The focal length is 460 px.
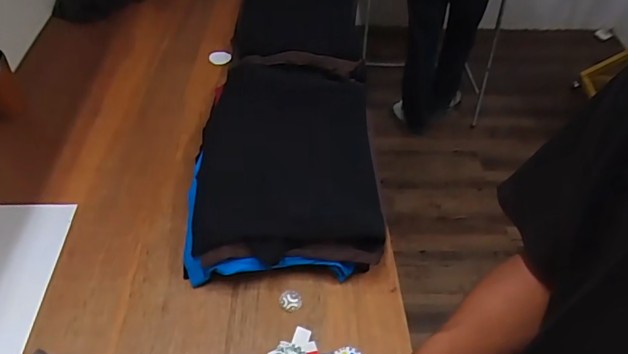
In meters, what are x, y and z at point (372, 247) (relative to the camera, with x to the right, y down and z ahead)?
(0.100, 0.120, 0.776)

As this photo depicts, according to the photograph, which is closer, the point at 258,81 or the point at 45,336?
the point at 45,336

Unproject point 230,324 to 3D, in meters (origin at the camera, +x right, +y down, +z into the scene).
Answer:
(-0.138, 0.245, 0.755)

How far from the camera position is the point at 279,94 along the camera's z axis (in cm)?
115.2

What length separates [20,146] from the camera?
106.2 centimetres

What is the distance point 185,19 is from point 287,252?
0.925 m

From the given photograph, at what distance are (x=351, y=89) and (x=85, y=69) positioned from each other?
69.4cm

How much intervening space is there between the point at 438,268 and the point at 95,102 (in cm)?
133.0

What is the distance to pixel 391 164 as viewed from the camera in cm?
208.0

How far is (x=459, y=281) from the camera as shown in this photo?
1.735m

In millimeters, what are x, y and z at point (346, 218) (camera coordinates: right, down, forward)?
(56, 71, 785)

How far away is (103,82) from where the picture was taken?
1121mm

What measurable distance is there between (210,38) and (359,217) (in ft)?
2.935

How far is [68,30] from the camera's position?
116.3 cm

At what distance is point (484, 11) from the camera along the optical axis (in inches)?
88.89

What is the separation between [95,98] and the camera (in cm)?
107.1

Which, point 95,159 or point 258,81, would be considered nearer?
point 95,159

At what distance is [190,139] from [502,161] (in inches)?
68.25

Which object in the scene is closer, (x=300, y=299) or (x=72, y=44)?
(x=300, y=299)

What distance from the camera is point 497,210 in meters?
1.984

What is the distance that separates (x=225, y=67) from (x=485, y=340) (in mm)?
1000

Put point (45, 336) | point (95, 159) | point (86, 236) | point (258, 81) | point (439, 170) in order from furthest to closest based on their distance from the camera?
point (439, 170)
point (258, 81)
point (95, 159)
point (86, 236)
point (45, 336)

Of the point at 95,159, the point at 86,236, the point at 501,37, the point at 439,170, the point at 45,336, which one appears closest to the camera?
the point at 45,336
